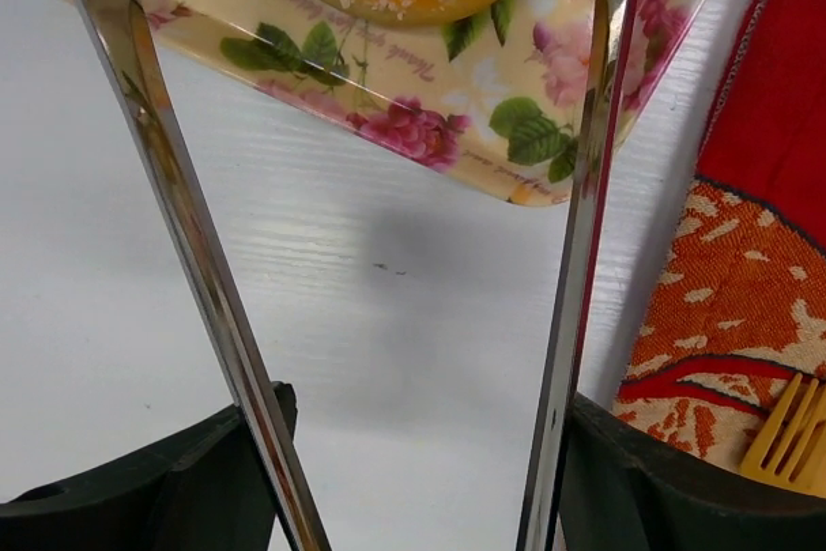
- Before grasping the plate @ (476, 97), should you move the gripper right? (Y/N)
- Y
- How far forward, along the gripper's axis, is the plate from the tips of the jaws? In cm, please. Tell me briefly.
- 7.6cm in the pointing direction.
